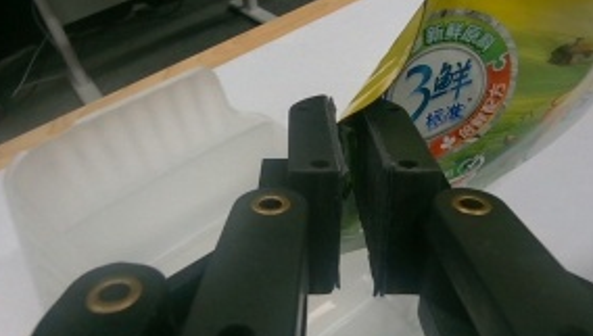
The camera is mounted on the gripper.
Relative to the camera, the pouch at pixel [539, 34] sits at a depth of 10 cm.
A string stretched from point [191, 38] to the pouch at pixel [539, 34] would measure 189 cm.
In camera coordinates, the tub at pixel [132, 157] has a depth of 27 cm.
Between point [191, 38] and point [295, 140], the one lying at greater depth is point [191, 38].
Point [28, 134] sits 43 cm from the camera.
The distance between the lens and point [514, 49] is 10 cm.
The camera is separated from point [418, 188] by 8 cm.
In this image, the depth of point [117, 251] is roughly 26 cm.
